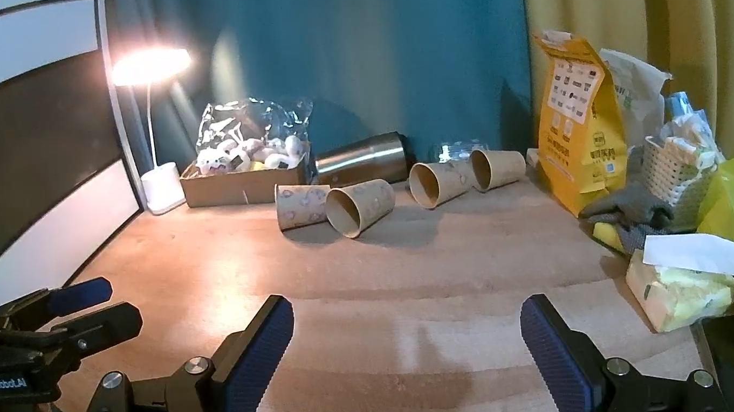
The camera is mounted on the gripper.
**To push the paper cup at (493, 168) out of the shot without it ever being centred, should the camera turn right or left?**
Left

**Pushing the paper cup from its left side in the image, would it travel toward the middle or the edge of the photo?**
The edge

